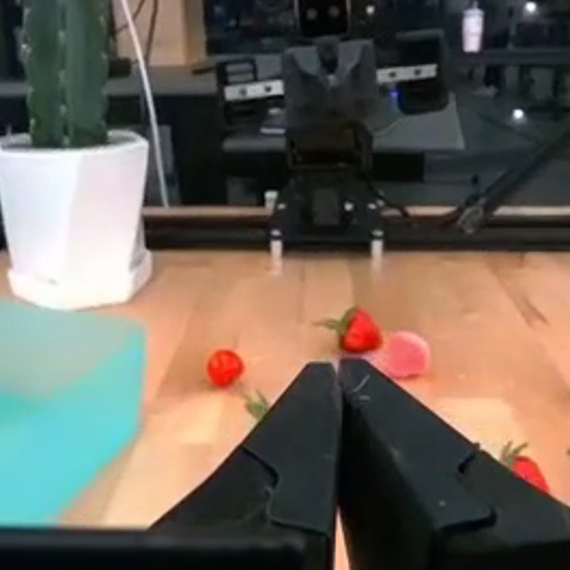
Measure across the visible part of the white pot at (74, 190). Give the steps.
Physical size ≈ 11.6 cm
Edge pixels: (5, 224), (141, 218)
Apparent size = √((141 - 5)² + (224 - 218)²) = 136 px
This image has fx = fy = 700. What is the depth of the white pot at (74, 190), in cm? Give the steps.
Distance from the camera = focal length × physical size / apparent size = 700 × 11.6 / 136 = 59.7 cm
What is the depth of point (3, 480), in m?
0.316
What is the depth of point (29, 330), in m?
0.461
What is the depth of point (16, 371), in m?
0.473
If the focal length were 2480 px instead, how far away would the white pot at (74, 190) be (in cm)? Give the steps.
Distance from the camera = focal length × physical size / apparent size = 2480 × 11.6 / 136 = 211.5 cm
